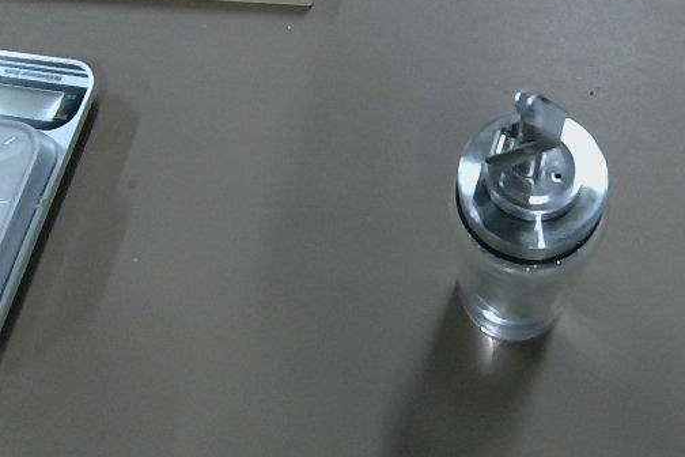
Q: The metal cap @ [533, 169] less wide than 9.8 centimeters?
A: yep
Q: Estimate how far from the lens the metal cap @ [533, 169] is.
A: The depth is 205 millimeters.
